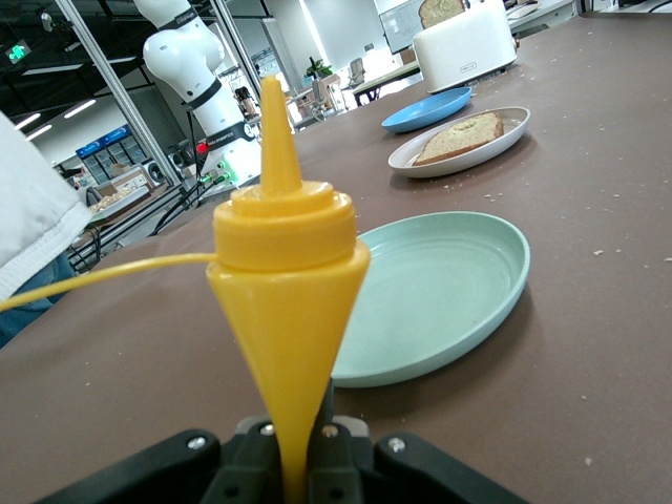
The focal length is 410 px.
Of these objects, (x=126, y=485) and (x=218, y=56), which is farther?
(x=218, y=56)

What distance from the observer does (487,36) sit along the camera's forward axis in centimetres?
93.9

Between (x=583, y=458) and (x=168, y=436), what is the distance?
261mm

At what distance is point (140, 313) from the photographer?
21.47 inches

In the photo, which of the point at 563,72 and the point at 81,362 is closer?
the point at 81,362

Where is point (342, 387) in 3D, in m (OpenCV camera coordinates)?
(0.003, 0.085, 0.258)

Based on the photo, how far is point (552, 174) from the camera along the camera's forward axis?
400 mm

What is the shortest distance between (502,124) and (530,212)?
0.247 meters

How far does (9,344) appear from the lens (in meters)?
0.690

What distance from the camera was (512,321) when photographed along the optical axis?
0.812ft

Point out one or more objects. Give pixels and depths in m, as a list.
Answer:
- yellow squeeze bottle (286, 282): 0.102 m
- mint-green plate (450, 282): 0.302 m

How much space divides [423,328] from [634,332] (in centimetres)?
11.5

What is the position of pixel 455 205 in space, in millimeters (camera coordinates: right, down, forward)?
(124, -52, 432)

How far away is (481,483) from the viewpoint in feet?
0.309

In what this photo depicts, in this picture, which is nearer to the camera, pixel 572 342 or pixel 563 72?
pixel 572 342

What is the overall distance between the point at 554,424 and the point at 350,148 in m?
0.830

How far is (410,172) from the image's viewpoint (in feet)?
1.754

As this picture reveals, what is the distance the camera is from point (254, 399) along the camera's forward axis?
28.7cm
